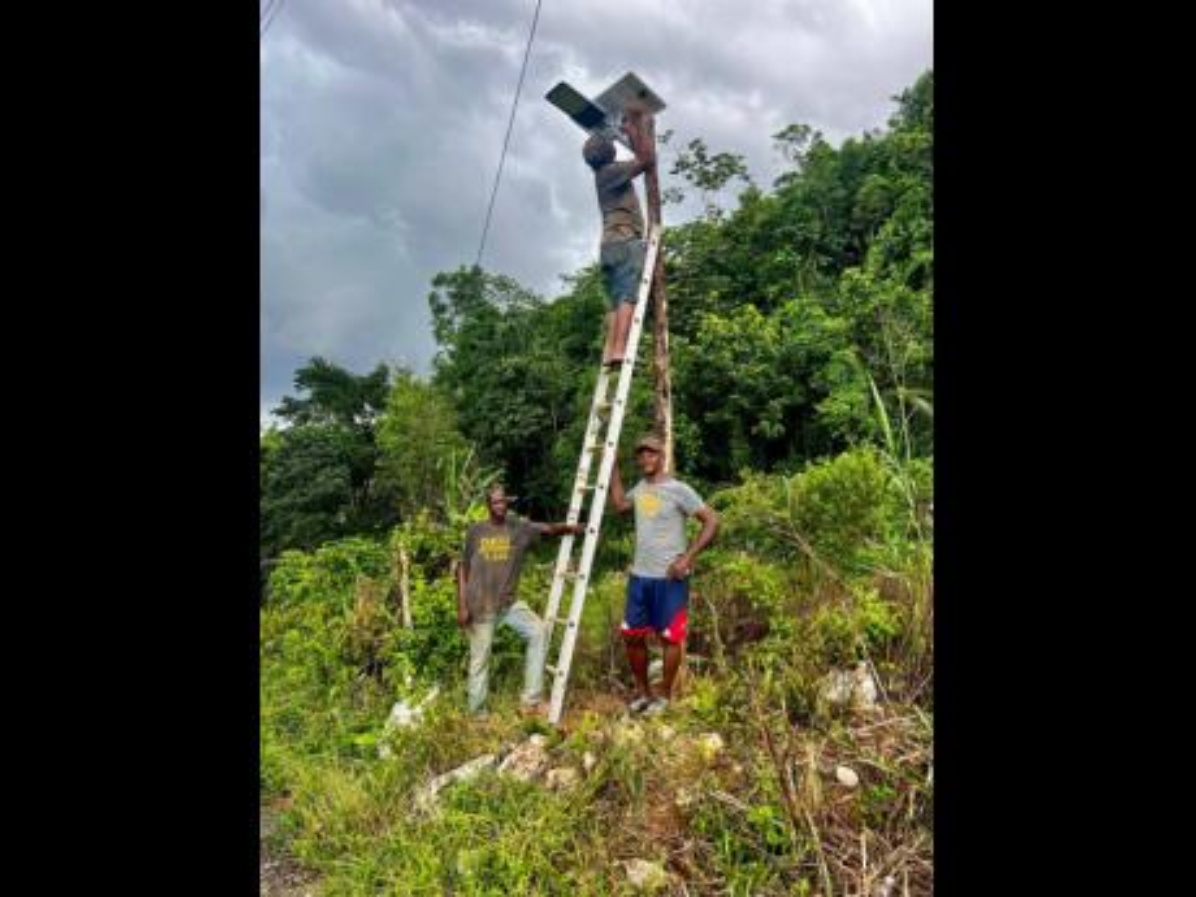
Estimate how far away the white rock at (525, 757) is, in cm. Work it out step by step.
Opposite edges: (498, 774), (547, 741)
True size ≈ 30.6 cm
Size in the image = √((547 − 498)² + (774 − 741)²) = 59 px
Focal length ≈ 700 px
Distance = focal length × true size ÷ size in the image = 700 × 30.6 ÷ 59 = 363.1 cm
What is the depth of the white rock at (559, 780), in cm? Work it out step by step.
Opposite edges: (544, 780), (579, 777)
True size ≈ 17.3 cm
Size in the image = √((579 − 544)² + (780 − 777)²) = 35 px
Distance = focal length × true size ÷ size in the image = 700 × 17.3 ÷ 35 = 346.0 cm
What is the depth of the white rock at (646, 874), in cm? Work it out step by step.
Opposite edges: (625, 874), (668, 874)
True size ≈ 16.9 cm
Size in the image = 668 − 625 = 43 px
Distance = focal length × true size ÷ size in the image = 700 × 16.9 ÷ 43 = 275.1 cm
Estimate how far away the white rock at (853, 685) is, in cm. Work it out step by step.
Opposite edges: (821, 688), (878, 688)
True size ≈ 29.0 cm
Size in the image = 878 − 821 = 57 px
Distance = focal length × true size ÷ size in the image = 700 × 29.0 ÷ 57 = 356.1 cm
